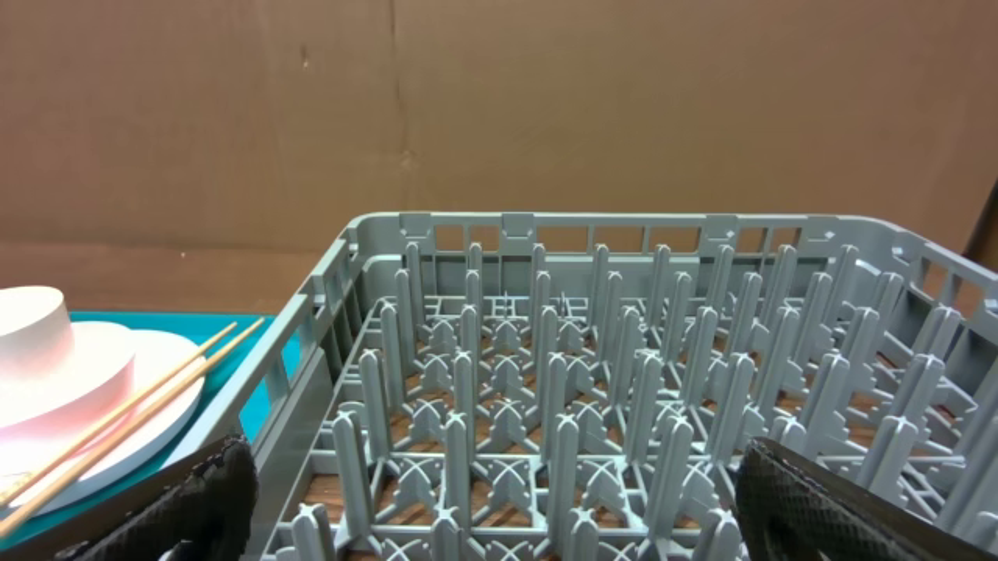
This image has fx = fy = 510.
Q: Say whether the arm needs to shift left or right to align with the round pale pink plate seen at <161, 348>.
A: left
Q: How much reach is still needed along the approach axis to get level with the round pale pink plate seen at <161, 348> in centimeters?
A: 26.4
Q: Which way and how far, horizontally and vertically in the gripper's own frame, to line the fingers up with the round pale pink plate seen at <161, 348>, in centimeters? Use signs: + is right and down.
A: -26.5, 14.4
